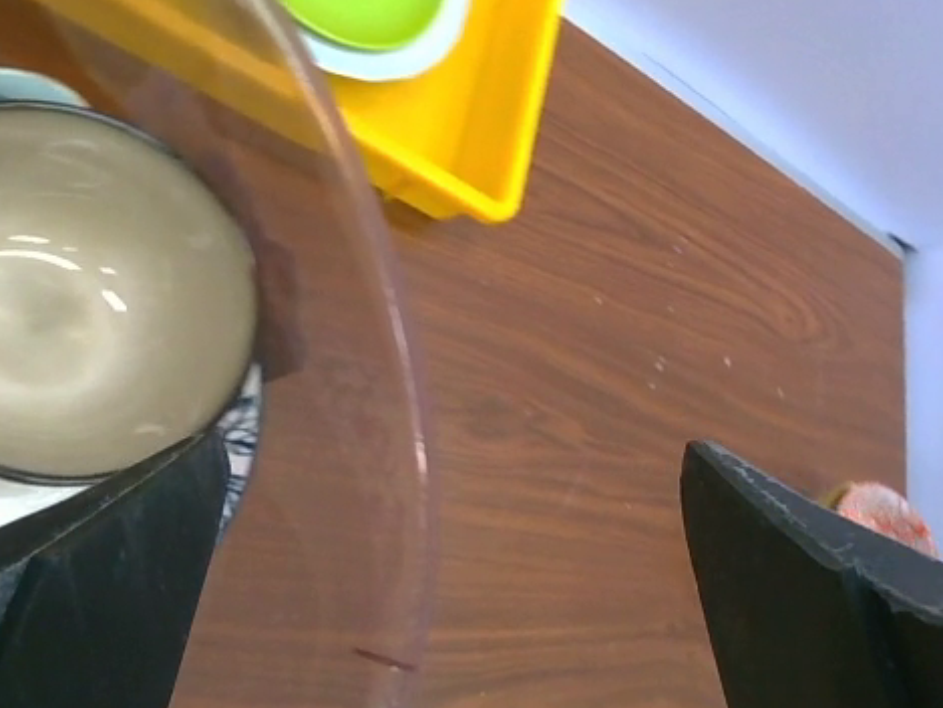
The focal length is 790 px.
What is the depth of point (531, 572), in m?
0.521
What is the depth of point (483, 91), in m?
0.538
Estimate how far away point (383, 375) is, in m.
0.298
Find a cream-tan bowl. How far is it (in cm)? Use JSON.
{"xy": [49, 300], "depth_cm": 29.4}
